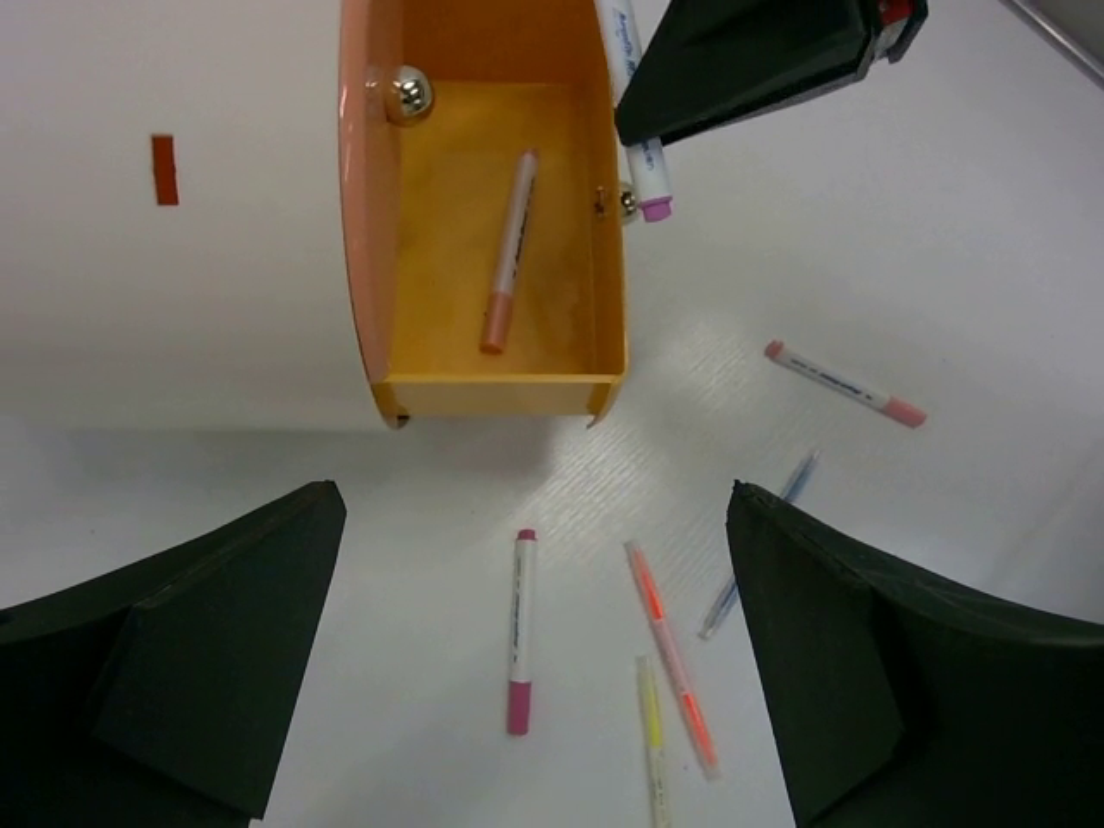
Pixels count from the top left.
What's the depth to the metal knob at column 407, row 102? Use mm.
~265 millimeters.

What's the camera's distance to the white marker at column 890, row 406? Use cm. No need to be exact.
~49 centimeters.

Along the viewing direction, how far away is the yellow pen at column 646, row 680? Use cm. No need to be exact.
~42 centimeters.

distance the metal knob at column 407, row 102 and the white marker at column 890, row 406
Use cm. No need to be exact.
~39 centimeters.

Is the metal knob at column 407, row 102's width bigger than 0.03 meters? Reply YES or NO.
NO.

